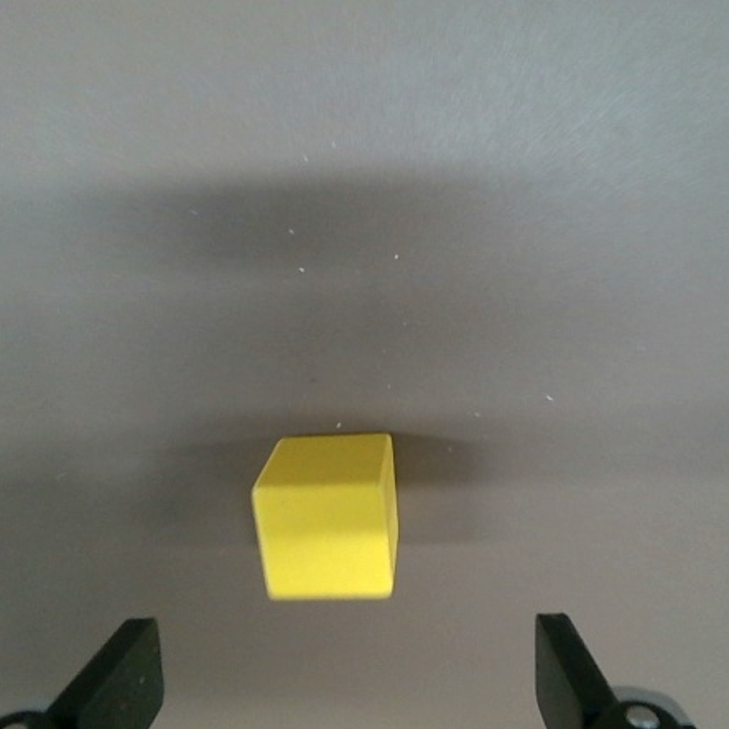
Question: Is the block @ (328, 517) right of the gripper or left of it?
Answer: left

Question: What forward advance puts the fingertips level with the block @ (328, 517), in centimeters?
Answer: 8.1 cm

Question: From the hand camera, give the block @ (328, 517)'s vertical offset from the gripper centerline. Measure in centimeters.
Answer: up: 0.4 cm

